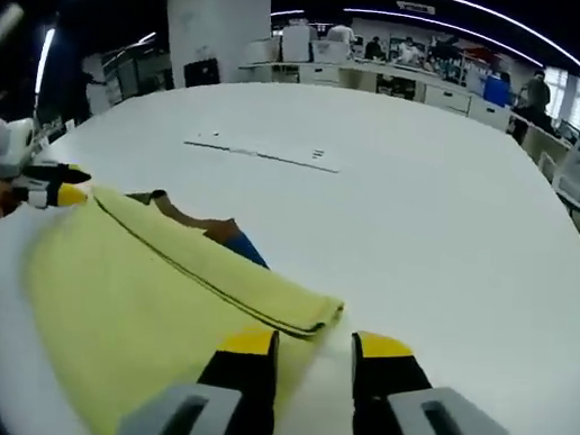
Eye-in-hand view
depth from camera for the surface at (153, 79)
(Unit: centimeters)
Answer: 425 centimeters.
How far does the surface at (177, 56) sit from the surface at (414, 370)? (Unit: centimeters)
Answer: 343 centimeters.
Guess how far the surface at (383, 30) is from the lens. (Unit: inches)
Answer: 162 inches.
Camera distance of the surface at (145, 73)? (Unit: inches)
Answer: 162 inches.
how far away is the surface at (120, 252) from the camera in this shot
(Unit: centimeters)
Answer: 19 centimeters.
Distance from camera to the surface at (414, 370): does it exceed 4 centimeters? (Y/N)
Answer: Y.
